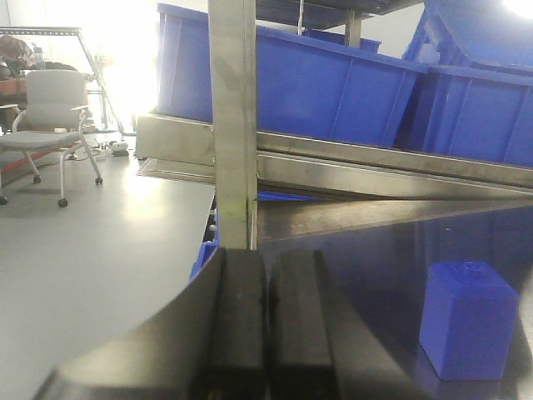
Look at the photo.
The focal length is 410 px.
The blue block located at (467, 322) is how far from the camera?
27.6 cm.

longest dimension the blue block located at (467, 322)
8.2 cm.

